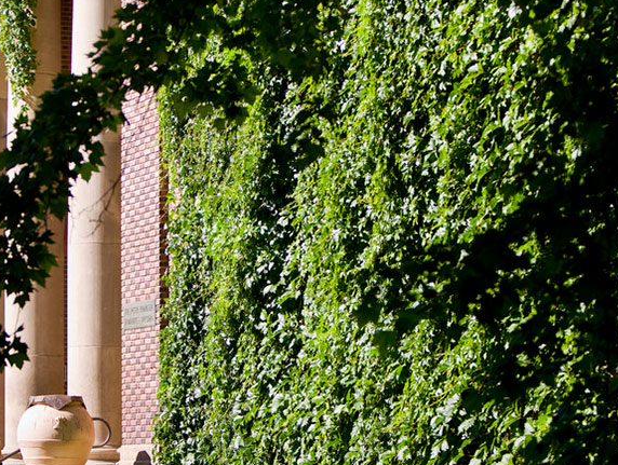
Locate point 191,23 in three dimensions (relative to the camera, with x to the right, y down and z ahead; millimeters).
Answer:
(-639, -1143, 6659)

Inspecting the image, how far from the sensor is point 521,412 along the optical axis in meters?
7.31

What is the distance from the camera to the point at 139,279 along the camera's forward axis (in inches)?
557

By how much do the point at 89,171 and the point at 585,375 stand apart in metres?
2.93

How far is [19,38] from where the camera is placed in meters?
17.0

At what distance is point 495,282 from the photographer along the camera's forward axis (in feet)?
16.9

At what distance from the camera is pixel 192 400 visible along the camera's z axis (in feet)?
40.2

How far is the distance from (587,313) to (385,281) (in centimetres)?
133

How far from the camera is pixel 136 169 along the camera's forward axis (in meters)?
14.4

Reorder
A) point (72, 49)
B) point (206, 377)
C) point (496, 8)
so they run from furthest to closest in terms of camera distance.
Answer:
point (72, 49) → point (206, 377) → point (496, 8)

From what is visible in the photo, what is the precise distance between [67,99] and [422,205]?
3158mm

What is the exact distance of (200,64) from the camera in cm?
1172

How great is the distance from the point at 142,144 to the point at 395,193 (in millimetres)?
6237

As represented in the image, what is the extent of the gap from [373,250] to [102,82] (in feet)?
10.1

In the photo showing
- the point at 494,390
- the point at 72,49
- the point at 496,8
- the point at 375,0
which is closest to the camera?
the point at 494,390

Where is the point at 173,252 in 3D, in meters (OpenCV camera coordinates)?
(-1.40, 0.21, 12.59)

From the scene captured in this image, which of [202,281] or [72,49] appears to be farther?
[72,49]

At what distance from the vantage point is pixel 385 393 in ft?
28.5

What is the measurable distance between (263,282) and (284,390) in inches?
41.9

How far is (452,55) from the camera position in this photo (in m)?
8.32

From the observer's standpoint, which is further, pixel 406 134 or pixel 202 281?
pixel 202 281

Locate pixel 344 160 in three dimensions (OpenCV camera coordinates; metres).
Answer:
(0.27, -0.56, 9.42)
